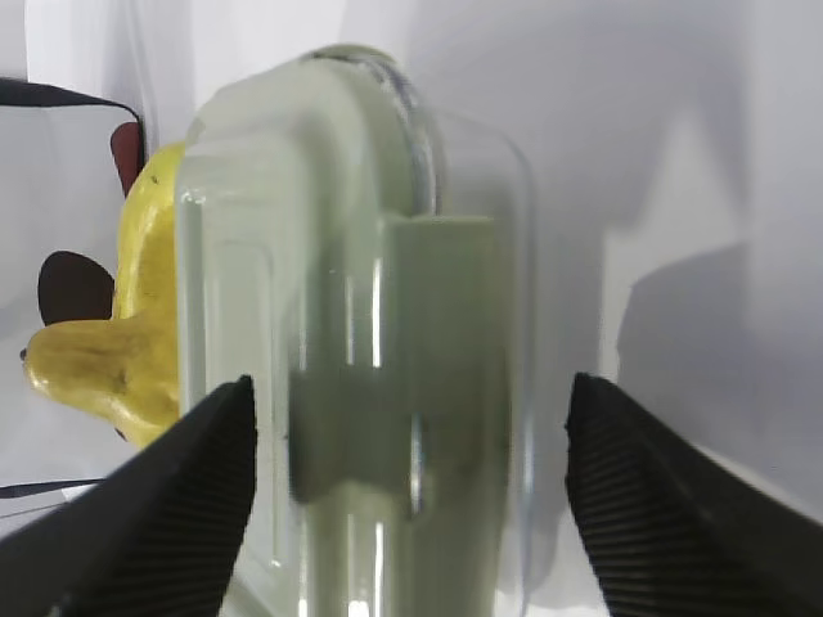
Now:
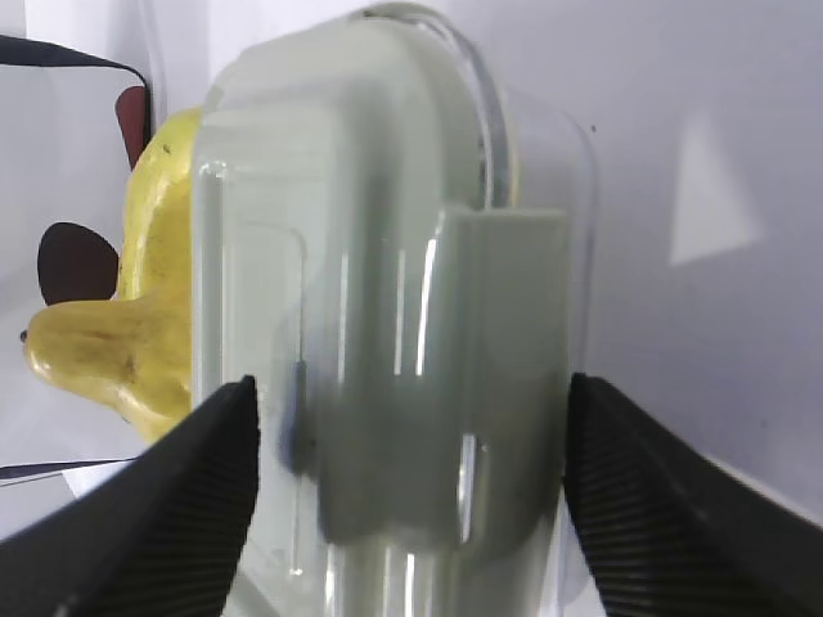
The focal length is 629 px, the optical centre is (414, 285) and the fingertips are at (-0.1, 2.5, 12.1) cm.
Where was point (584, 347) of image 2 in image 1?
[533, 344]
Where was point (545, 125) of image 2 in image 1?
[480, 142]
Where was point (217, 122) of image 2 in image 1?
[196, 154]
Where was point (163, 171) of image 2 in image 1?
[152, 200]
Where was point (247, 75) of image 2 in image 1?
[219, 112]
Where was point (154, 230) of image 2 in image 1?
[145, 255]
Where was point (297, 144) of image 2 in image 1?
[260, 171]
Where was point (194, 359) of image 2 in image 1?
[181, 369]
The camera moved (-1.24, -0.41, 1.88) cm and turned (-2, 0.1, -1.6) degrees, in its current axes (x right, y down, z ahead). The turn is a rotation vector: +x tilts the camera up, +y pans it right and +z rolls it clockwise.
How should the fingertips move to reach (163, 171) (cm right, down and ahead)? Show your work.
Match in image 1: (152, 200)
Lens distortion: small, but the point shifts too little to triangulate reliably
Estimated depth ≈ 25.6 cm
Right of the camera = (x − centre x) × depth / focal length = (163 − 414) × 25.6 / 629 = -10.2 cm
Down from the camera = (y − centre y) × depth / focal length = (171 − 285) × 25.6 / 629 = -4.6 cm
From the fingertips = (right, down, depth) − fingertips = (-10.2, -4.6, 25.6) − (-0.1, 2.5, 12.1) = (-10.1, -7.1, 13.5) cm
Would the fingertips close on that exact spot? no
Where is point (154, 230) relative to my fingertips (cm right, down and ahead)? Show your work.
Match in image 1: (145, 255)
Lens distortion: small
Corrected for the turn = (145, 255) rotated by (2, -0.1, 1.6) degrees = (144, 225)
Parallax in x = 144 − 154 = -10 px
Pixels from centre = 144 − 414 = -270 px
Depth = (focal length × move right − pixels from centre × move ahead) / parallax = (629 × (-1.24) − (-270) × 1.88) / (-10) = (-779.96 − (-507.6)) / (-10) = -272.36 / (-10) = 27.2 cm
Right of the camera ≈ -11.1 cm
Down from the camera ≈ -2.3 cm
From the fingertips = (right, down, depth) − fingertips = (-11.1, -2.3, 27.2) − (-0.1, 2.5, 12.1) = (-11.0, -4.8, 15.1) cm
Would the fingertips close on that exact spot? no
